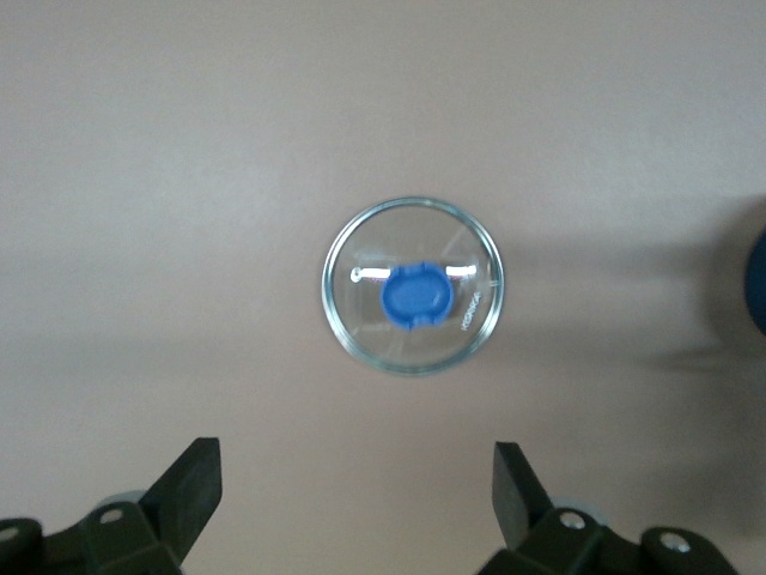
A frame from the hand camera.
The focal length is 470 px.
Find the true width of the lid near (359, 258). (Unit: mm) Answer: Approximately 176 mm.
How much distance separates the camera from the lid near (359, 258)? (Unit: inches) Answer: 17.6 in from the camera.
